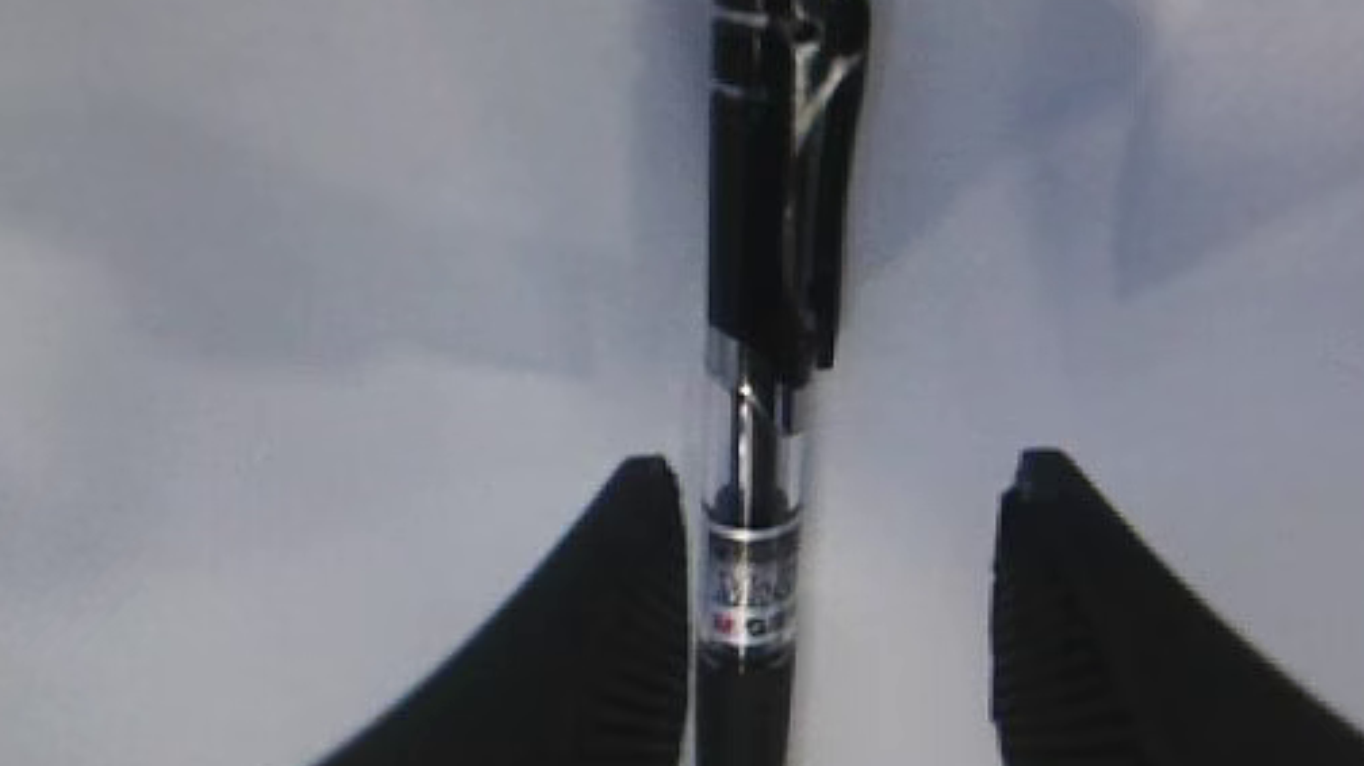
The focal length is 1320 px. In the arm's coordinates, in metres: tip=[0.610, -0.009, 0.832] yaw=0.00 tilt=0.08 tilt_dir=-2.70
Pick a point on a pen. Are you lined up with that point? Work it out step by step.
Pen: pixel (791, 23)
Where the gripper would land: (847, 329)
Offset right in the picture ~ -0.006 m
Offset up in the picture ~ 0.034 m
Picture right, in the arm's axes = (cos(yaw), sin(yaw)) = (cos(0.00), sin(0.00)) = (1.000, 0.000)
Picture up, in the arm's axes = (-sin(yaw), cos(yaw)) = (0.000, 1.000)
Move = offset right * picture right + offset up * picture up = -0.006 * (1.000, 0.000) + 0.034 * (0.000, 1.000) = (-0.006, 0.034) m
New position = tip + move = (0.610, -0.009) + (-0.006, 0.034) = (0.604, 0.025) m
Distance to move = sqrt((-0.006)**2 + 0.034**2) = 0.035 m
Lined up (within 0.02 m)? 0.035 >= 0.02, so no
